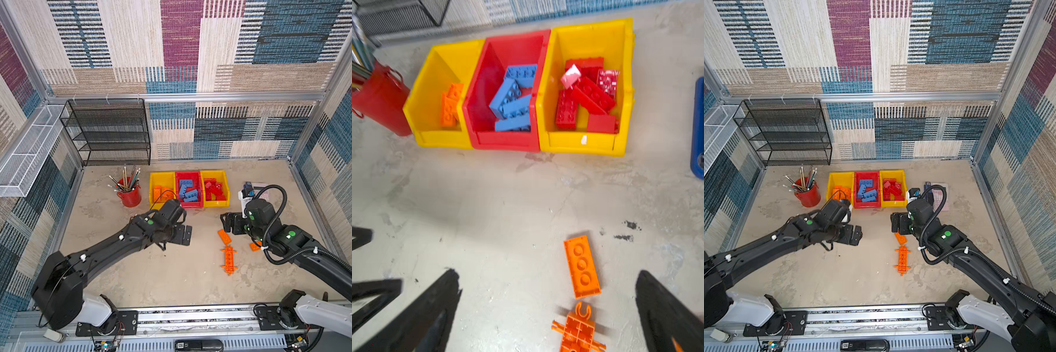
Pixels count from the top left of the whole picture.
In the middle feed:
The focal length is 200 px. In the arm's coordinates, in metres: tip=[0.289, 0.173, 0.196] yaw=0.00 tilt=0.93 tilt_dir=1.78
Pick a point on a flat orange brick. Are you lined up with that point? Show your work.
Flat orange brick: pixel (581, 266)
Spot straight below the gripper: (582, 276)
Offset right in the image ≈ 0.001 m
Offset up in the image ≈ 0.010 m
Image right, in the arm's axes = (cos(yaw), sin(yaw)) = (cos(0.00), sin(0.00)) = (1.000, 0.000)
Image up, in the arm's axes = (-sin(yaw), cos(yaw)) = (0.000, 1.000)
Move = offset right · image right + offset up · image up = 0.001 · (1.000, 0.000) + 0.010 · (0.000, 1.000) = (0.001, 0.010) m
New position = tip + move = (0.289, 0.173) + (0.001, 0.010) = (0.290, 0.183) m
Distance to move = √(0.001² + 0.010²) = 0.010 m
Lined up (within 0.02 m)? 0.010 < 0.02, so yes
